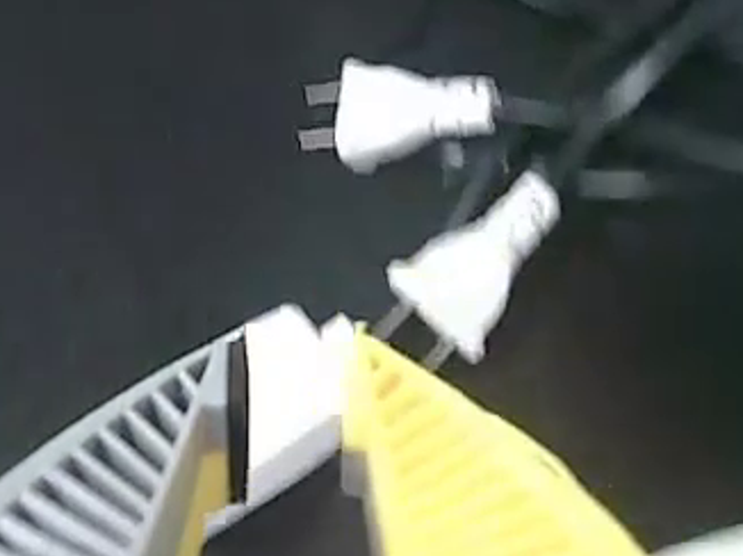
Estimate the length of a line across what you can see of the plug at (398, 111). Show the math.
True size ≈ 2.1 cm
Opposite edges: (392, 158), (405, 70)
Size in the image = √((405 - 392)² + (158 - 70)²) = 89 px
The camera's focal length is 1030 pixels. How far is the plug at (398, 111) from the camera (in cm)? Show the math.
Depth = focal length × true size / size in the image = 1030 × 2.1 / 89 = 24.3 cm
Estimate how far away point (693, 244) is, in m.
0.21
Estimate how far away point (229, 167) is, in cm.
25.8
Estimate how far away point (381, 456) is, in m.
0.10
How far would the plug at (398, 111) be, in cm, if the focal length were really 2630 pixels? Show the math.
Depth = focal length × true size / size in the image = 2630 × 2.1 / 89 = 62.1 cm
